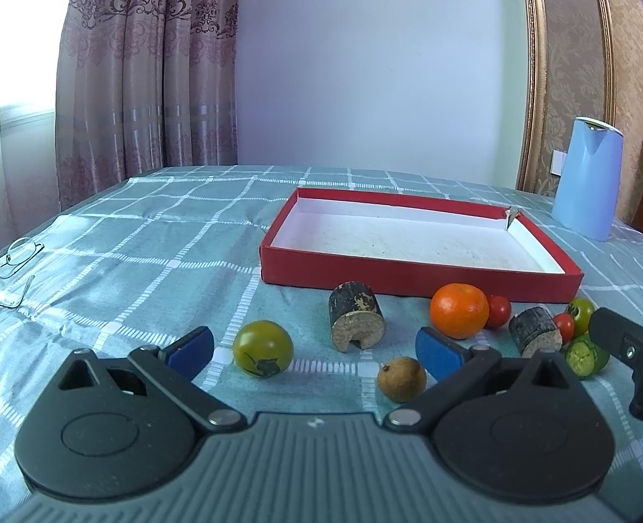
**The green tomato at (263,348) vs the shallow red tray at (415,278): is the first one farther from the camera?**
nope

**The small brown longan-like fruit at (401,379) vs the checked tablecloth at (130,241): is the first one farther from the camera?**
nope

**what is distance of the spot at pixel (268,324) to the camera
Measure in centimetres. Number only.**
16.5

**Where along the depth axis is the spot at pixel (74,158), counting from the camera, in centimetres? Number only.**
61.4

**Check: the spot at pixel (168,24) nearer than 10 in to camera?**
nope

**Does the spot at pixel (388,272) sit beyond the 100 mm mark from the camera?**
yep

